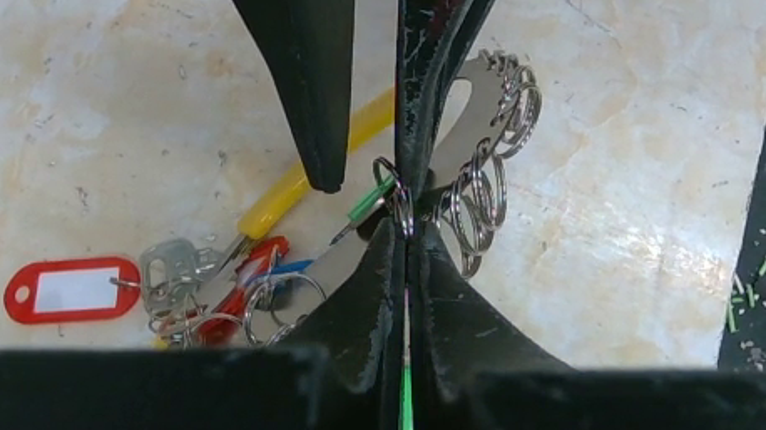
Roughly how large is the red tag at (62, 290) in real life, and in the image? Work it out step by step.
Real span ≈ 4.8 cm
Edge pixels: (3, 295), (137, 286)
Apparent span = √((137 − 3)² + (295 − 286)²) = 134 px
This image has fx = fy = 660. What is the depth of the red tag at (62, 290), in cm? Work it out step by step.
Depth = focal length × real span ÷ apparent span = 660 × 4.8 ÷ 134 = 23.6 cm
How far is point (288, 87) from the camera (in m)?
0.14
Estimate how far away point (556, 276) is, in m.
0.23
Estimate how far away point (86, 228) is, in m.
0.24
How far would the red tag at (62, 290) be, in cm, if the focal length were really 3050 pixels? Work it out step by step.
Depth = focal length × real span ÷ apparent span = 3050 × 4.8 ÷ 134 = 109.3 cm
